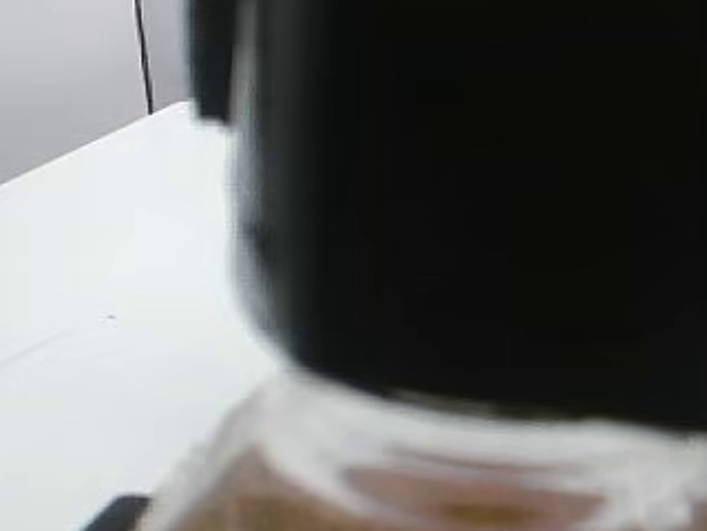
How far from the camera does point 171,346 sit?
0.438m

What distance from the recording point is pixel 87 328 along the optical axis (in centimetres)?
45.5

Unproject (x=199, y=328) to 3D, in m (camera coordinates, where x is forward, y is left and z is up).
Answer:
(0.450, 0.063, -0.026)

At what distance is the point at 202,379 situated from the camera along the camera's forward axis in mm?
413

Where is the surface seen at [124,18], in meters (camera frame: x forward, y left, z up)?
(0.747, 0.154, 0.167)

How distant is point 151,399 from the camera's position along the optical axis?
1.321 ft

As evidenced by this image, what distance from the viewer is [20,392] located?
41.3 cm

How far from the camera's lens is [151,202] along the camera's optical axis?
579 mm

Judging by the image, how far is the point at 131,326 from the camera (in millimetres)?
455

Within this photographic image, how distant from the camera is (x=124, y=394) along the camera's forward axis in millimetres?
407

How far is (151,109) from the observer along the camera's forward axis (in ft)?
2.561
